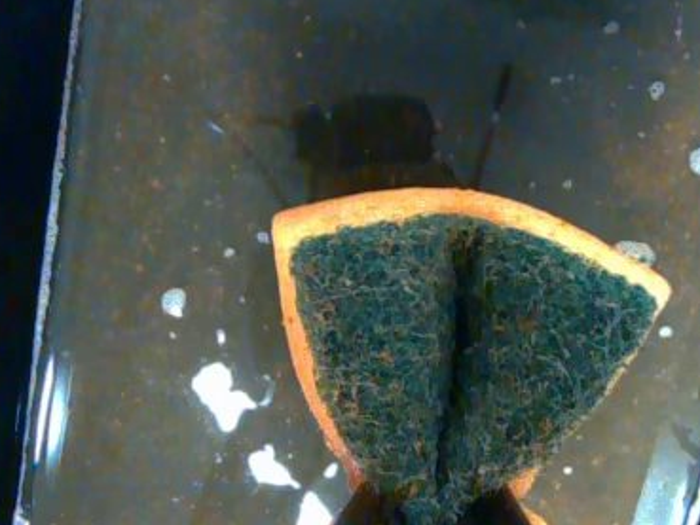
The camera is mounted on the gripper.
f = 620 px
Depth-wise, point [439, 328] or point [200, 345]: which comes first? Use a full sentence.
Checking point [439, 328] against point [200, 345], the one with less depth is point [439, 328].

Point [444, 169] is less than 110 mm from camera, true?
no

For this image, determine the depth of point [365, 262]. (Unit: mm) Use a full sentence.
In camera coordinates, point [365, 262] has a depth of 84 mm.

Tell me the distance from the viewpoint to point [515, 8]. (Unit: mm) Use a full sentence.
Relative to the camera, point [515, 8] sits at a depth of 134 mm.

